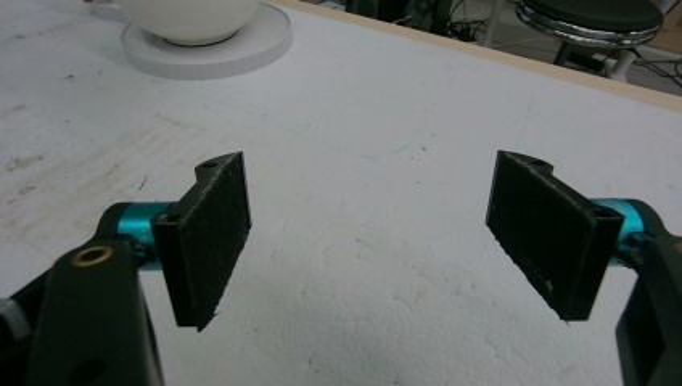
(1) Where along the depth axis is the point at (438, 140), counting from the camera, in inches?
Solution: 10.2 inches
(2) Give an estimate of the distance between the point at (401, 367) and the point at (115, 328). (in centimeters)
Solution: 12.9 centimeters
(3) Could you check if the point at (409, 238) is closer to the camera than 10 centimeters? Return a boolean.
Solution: false
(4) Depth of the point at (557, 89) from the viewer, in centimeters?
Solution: 31.4 centimeters
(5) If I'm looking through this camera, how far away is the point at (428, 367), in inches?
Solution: 6.0 inches
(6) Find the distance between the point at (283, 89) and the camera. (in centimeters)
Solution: 30.3 centimeters
